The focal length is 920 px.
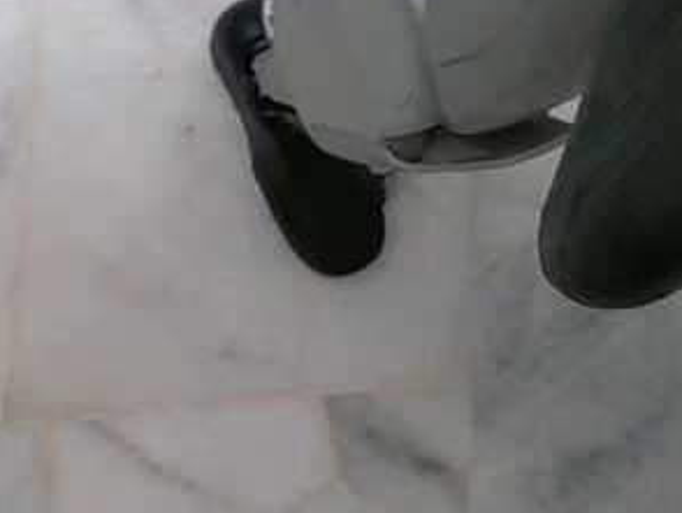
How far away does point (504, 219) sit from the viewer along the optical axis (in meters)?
0.673

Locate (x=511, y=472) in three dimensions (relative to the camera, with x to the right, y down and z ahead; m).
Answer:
(0.119, 0.153, 0.659)

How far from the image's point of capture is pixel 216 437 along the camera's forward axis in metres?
0.620

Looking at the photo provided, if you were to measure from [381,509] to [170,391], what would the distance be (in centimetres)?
16.9

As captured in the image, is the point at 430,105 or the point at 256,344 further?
the point at 256,344

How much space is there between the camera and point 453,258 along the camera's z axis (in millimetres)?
663

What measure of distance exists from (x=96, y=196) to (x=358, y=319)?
198 millimetres

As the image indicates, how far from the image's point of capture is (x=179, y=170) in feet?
2.076

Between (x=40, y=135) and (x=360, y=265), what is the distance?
0.766 feet

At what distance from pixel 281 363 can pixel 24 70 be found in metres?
0.265

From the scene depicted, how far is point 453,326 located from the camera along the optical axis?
66.0 cm

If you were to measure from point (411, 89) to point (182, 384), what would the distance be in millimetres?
390

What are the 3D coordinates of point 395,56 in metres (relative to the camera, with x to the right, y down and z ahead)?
(0.015, -0.056, 0.275)

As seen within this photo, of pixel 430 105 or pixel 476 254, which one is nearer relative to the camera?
pixel 430 105

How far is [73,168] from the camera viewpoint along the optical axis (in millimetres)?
619

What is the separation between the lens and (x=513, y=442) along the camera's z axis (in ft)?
2.171

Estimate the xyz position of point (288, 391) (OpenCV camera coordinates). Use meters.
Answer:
(-0.037, 0.093, 0.633)

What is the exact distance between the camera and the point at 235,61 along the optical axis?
60.0 cm

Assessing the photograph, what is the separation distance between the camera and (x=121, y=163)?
2.053ft

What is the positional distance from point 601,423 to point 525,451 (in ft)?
0.195

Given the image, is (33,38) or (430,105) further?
(33,38)
